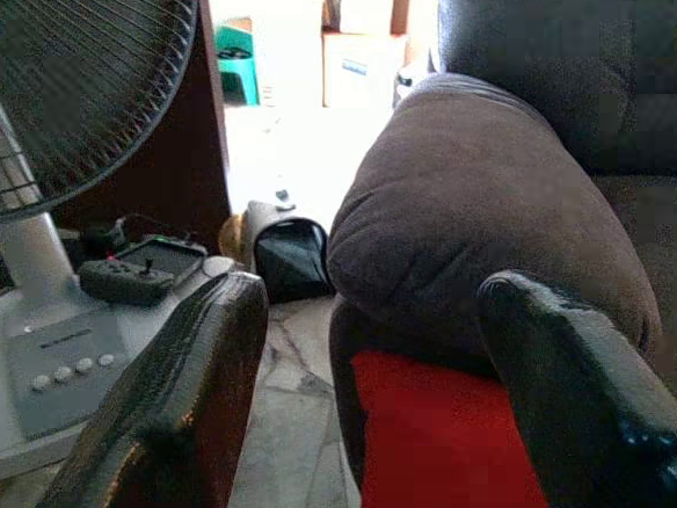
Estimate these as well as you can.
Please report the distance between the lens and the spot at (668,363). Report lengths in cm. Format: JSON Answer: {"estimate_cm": 40.5}
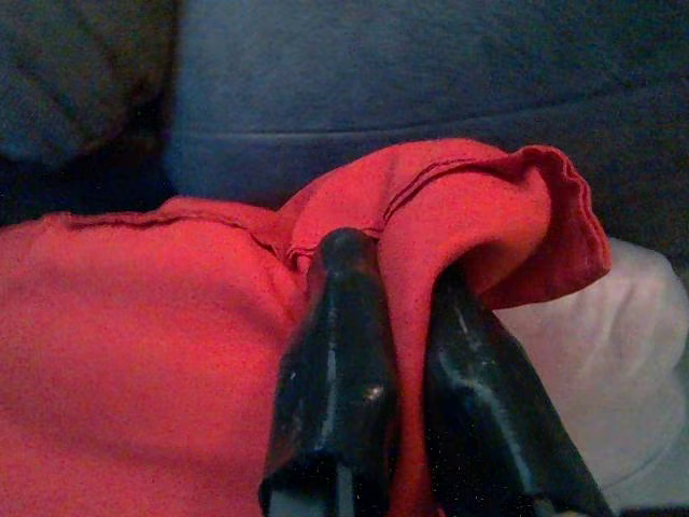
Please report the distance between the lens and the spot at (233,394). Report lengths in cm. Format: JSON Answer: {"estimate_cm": 9.1}
